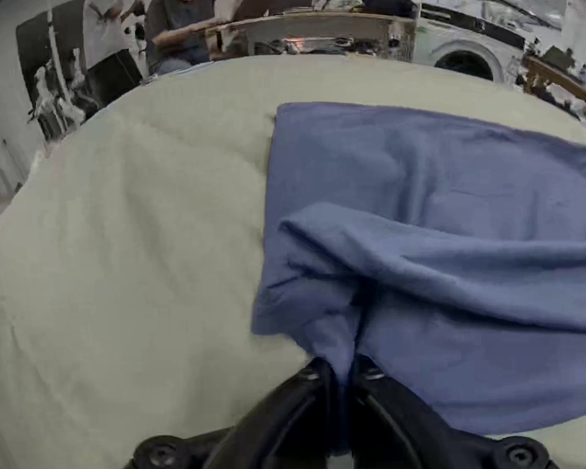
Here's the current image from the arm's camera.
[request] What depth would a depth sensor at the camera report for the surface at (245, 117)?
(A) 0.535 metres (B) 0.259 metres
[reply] B
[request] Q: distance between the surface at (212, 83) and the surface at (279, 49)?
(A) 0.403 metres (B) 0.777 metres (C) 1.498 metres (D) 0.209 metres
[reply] C
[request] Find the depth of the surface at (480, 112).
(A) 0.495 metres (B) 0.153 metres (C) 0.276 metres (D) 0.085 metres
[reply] C
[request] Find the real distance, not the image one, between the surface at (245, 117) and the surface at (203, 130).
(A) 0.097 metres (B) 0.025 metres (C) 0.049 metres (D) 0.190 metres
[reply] C
